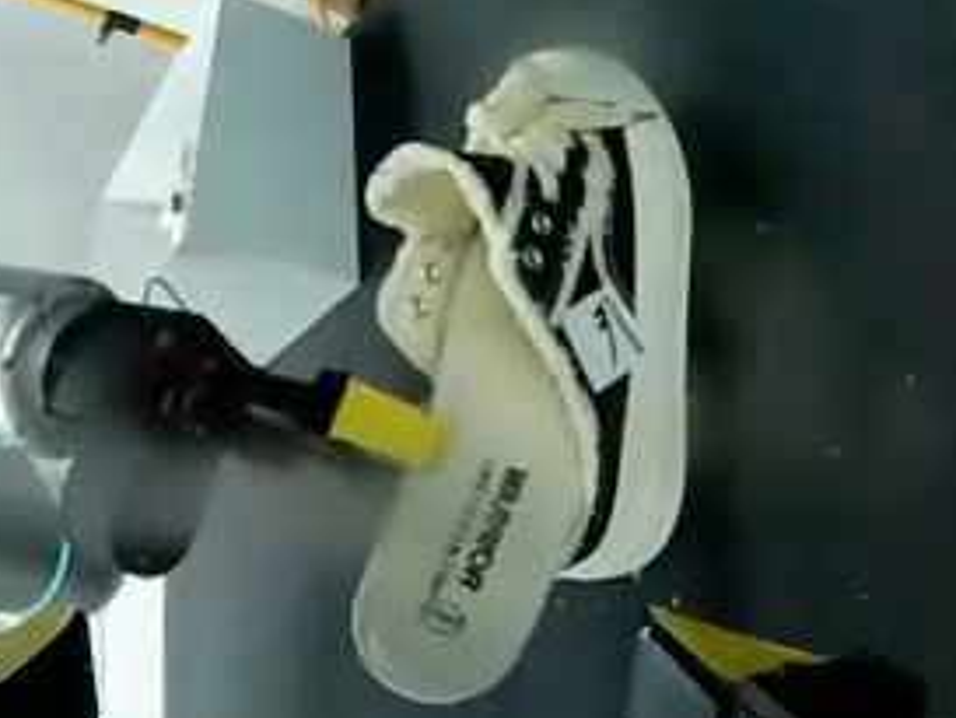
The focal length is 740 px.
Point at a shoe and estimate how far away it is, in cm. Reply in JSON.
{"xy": [569, 183], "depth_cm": 29.5}
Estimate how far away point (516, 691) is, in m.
0.338
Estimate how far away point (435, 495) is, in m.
0.263
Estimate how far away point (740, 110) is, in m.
0.293
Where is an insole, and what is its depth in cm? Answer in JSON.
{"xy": [485, 523], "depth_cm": 25.7}
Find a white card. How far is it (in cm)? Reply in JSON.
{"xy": [600, 330], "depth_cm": 28.1}
